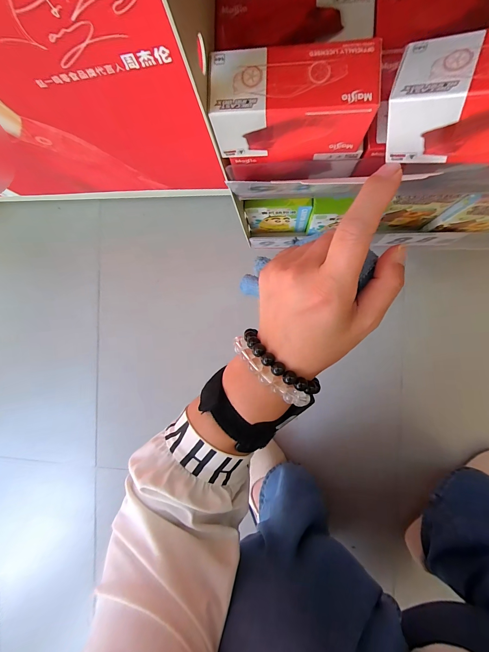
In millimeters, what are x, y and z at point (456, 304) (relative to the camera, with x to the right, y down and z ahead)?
(374, -39, 497)

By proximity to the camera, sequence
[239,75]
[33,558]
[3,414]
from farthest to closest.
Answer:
1. [33,558]
2. [3,414]
3. [239,75]

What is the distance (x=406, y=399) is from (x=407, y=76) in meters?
0.518

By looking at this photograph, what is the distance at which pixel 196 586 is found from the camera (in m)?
0.186

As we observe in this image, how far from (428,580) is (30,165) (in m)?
0.930

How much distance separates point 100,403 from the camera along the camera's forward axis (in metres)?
0.612

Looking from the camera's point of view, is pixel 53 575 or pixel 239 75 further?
pixel 53 575

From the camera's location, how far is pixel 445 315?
1.664ft

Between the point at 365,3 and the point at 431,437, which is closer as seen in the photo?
the point at 365,3

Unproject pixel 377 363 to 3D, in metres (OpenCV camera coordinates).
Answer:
(0.253, 0.072, 0.534)

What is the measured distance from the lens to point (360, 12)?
0.151m

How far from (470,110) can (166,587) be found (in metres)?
0.304

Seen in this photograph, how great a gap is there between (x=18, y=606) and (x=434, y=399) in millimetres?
1143

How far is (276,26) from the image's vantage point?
0.511 ft

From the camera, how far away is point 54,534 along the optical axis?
76.8 centimetres

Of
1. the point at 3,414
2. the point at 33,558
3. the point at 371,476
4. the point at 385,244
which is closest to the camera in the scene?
the point at 385,244

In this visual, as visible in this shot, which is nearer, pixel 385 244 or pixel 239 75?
pixel 239 75

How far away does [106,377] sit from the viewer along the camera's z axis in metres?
0.617

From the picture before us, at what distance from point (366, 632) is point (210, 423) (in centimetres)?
16.6

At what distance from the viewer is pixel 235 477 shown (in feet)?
0.772

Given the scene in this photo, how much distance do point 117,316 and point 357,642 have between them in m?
0.642

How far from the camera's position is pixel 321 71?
0.459 ft

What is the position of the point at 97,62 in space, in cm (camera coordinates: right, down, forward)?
(-11.7, -21.1, 22.5)
